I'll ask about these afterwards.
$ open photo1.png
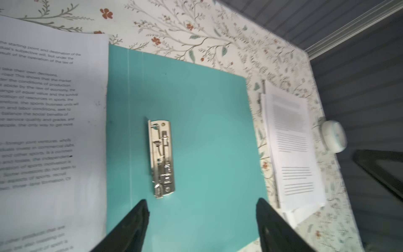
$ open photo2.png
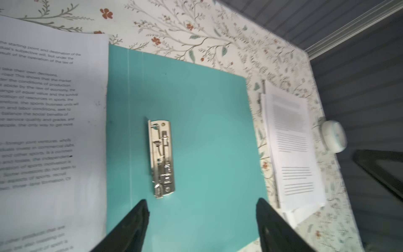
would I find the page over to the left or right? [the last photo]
Right

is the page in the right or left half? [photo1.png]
Right

